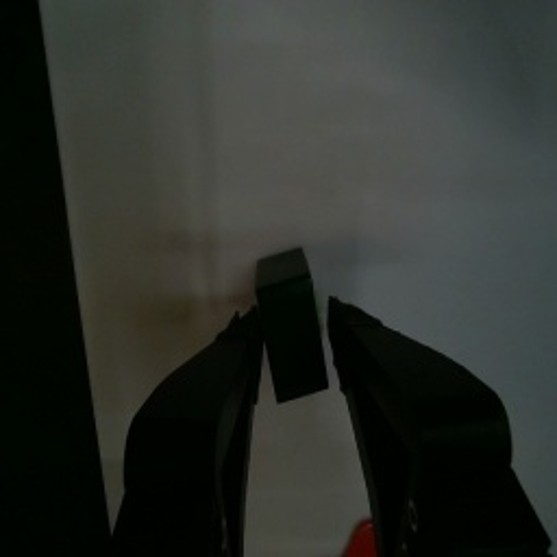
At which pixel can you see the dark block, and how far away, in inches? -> (x=290, y=329), 4.9 in
